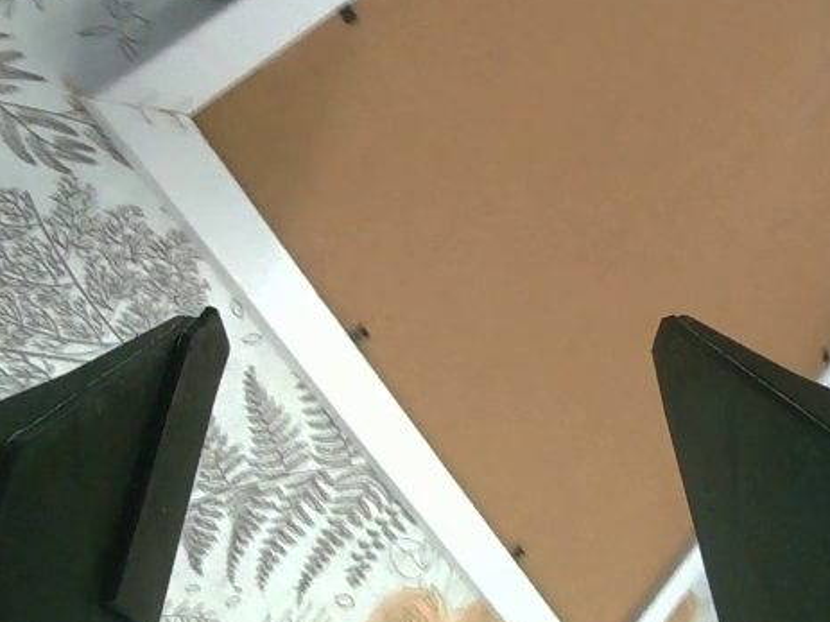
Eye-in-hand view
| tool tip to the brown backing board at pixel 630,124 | 18.8 cm |
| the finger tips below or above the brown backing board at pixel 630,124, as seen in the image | below |
